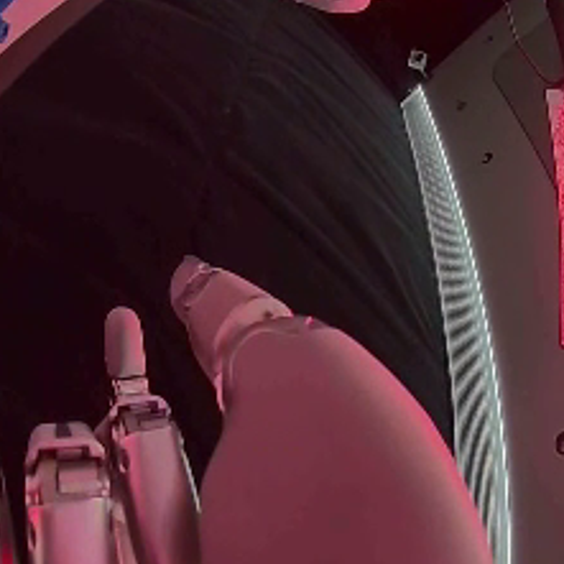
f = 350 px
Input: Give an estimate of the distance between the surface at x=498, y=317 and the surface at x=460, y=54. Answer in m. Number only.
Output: 1.80
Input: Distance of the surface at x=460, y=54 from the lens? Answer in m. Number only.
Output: 2.37
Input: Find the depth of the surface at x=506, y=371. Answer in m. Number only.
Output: 1.33
